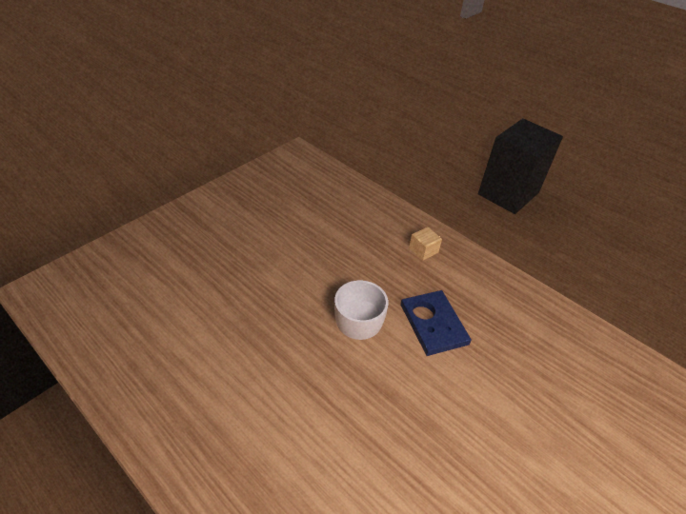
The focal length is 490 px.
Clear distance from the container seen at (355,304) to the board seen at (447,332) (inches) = 1.1
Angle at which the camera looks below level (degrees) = 46
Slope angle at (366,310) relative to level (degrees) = 0
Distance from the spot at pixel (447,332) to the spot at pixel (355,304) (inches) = 4.5
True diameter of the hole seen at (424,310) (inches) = 1.1
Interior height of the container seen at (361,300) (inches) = 1.2
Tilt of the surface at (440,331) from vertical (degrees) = 89
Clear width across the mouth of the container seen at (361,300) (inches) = 2.2
